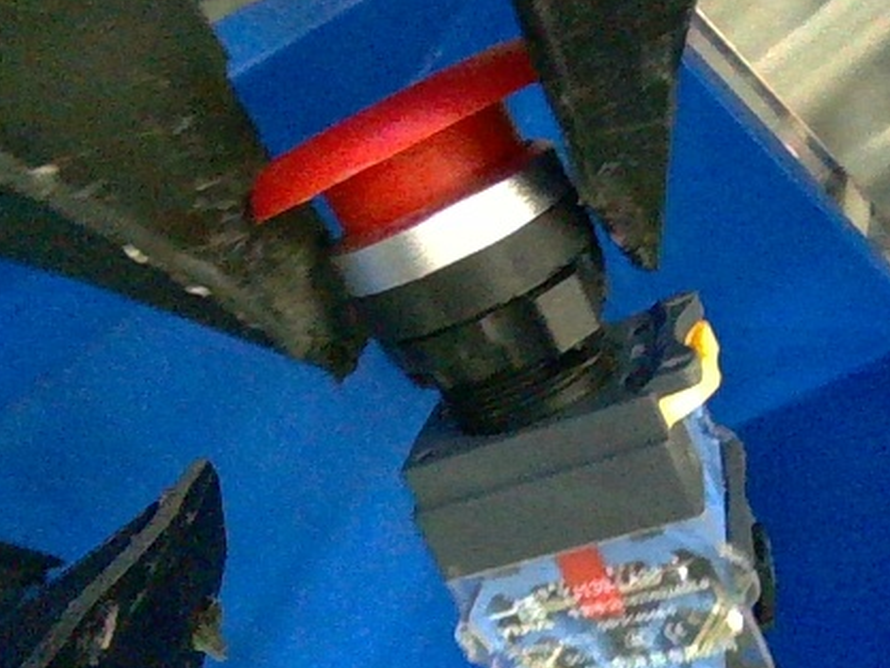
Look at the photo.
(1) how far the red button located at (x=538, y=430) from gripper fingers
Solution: 1.4 centimetres
